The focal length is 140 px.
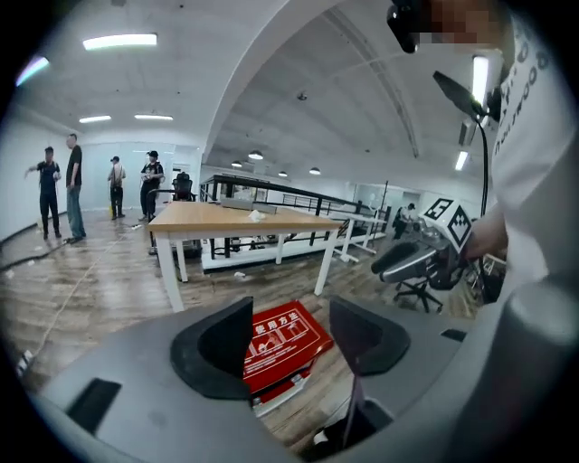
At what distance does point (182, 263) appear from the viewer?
3.427ft

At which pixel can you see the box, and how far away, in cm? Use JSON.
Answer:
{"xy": [288, 336], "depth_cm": 33.3}

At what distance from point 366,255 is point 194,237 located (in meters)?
2.876

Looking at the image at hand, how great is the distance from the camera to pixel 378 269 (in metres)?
0.226

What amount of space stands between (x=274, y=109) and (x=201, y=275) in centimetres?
457.4

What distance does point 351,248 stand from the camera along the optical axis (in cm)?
288.0

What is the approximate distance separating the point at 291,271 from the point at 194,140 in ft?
19.671

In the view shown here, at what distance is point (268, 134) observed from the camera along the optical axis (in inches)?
190.51

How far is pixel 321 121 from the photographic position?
11.621 feet

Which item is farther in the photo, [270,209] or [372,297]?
[372,297]

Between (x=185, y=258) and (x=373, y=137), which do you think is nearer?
(x=185, y=258)

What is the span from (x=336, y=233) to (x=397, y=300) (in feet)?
3.759

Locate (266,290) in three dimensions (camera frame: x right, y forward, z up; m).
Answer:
(-0.253, 1.262, -0.580)

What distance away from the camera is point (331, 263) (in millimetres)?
2035

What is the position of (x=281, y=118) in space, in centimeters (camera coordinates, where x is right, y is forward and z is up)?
(-34.3, 369.6, 365.3)

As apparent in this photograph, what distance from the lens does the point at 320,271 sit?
48.65 inches

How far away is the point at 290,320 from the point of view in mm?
387

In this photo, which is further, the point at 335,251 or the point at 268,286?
the point at 335,251
